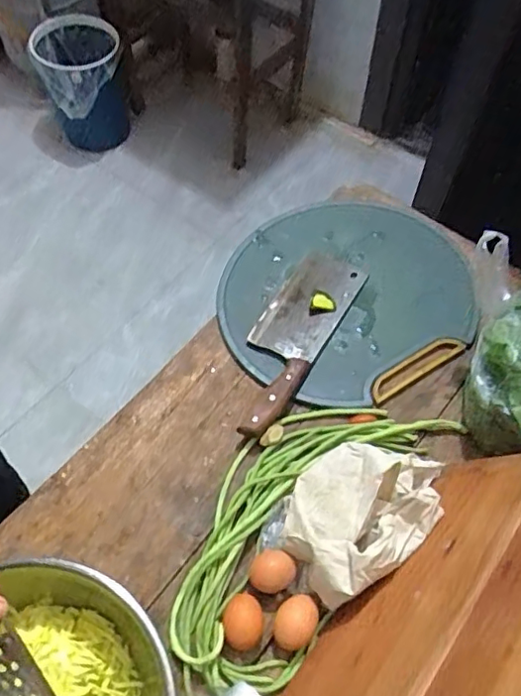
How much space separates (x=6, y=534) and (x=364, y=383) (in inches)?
17.62

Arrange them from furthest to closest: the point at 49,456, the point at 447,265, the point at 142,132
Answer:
the point at 142,132 → the point at 49,456 → the point at 447,265

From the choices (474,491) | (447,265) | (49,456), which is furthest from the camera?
(49,456)

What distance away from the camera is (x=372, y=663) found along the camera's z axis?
46.7 cm

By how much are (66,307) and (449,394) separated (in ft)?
3.674

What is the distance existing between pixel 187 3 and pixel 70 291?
0.884 metres

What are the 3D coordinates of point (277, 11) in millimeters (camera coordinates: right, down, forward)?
(49, -945, 1720)

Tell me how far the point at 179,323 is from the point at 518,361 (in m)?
0.972

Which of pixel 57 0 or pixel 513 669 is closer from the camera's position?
pixel 513 669

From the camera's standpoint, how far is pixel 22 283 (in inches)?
62.91

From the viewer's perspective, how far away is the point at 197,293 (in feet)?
4.845

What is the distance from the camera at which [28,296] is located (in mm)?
1551

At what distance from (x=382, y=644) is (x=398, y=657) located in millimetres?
31

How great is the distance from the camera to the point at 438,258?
2.707 ft

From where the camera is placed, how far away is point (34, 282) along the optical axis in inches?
63.28

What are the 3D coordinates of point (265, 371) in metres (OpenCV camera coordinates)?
(0.007, 0.030, 0.725)

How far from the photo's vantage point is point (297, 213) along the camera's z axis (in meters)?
0.873

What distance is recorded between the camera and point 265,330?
75.4 cm

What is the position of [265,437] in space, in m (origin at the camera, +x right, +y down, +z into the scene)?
(0.006, 0.106, 0.674)

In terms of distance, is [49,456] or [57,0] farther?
[57,0]

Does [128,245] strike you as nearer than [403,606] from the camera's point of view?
No

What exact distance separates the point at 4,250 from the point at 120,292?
43.0cm

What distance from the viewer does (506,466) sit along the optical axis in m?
0.534
